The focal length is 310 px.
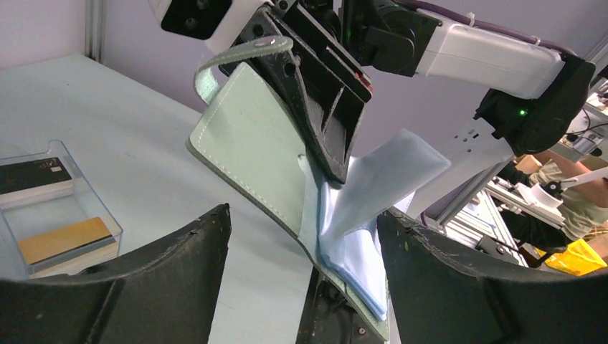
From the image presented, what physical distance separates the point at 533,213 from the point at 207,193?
1.271 m

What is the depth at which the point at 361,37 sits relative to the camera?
28.0cm

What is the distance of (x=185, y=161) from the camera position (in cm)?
61.5

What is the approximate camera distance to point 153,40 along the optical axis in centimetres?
75.7

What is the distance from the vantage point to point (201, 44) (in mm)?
740

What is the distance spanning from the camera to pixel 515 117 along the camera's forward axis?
0.393 m

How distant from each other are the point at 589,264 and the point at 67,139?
3636 mm

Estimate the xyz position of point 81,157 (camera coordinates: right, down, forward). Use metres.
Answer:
(-0.380, -0.026, 0.516)

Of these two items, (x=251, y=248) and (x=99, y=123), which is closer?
(x=251, y=248)

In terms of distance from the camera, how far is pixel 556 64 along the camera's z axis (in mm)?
346

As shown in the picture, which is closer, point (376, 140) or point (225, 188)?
point (225, 188)

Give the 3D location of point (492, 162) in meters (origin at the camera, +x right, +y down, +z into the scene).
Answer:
(0.260, -0.014, 0.427)

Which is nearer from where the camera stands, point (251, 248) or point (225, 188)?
point (251, 248)

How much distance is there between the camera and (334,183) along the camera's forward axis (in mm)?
186

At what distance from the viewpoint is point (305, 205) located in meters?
0.153

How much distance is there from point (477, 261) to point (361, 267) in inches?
3.35

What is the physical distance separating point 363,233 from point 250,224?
1.362 feet
